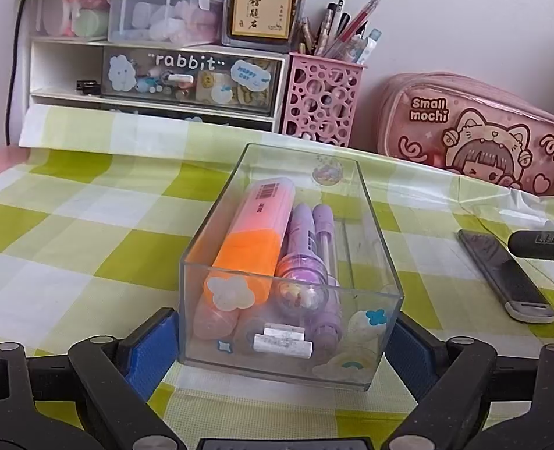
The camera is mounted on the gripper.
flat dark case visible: yes
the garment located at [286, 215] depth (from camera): not in view
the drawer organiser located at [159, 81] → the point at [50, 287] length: 20.6 centimetres
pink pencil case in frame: yes
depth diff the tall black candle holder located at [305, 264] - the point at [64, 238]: not visible
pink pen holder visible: yes
